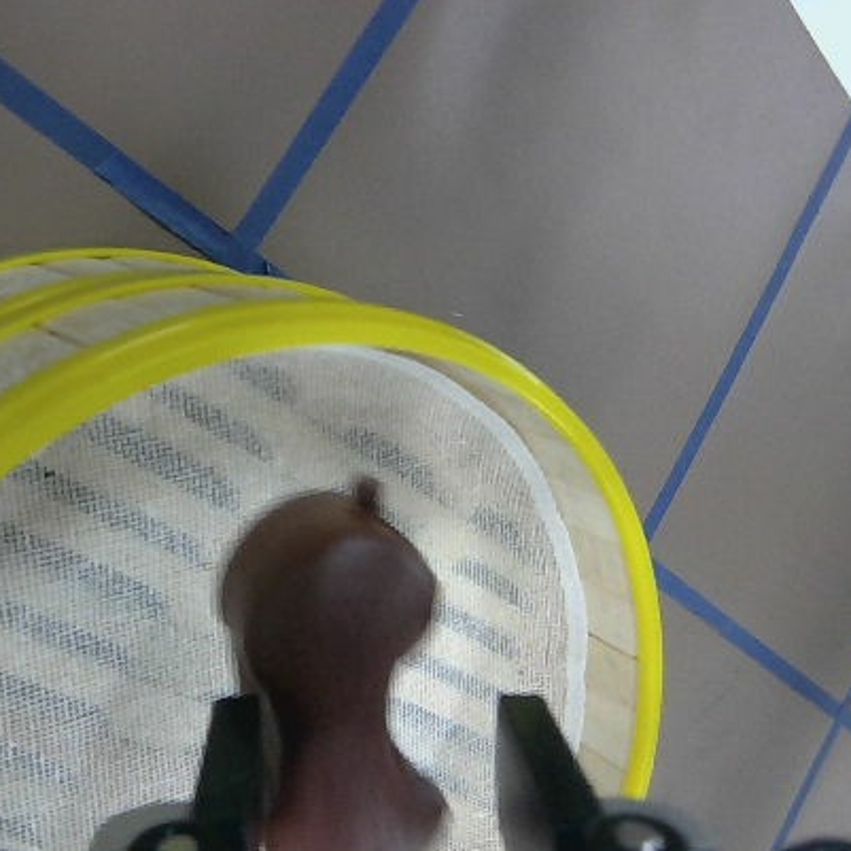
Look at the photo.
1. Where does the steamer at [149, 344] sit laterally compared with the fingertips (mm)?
Close to 39 mm to the left.
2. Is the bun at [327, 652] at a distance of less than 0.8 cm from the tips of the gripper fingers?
No.
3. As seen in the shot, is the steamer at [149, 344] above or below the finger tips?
In the shot, the steamer at [149, 344] is above the finger tips.
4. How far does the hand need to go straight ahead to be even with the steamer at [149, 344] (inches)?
Around 0.7 in to go.
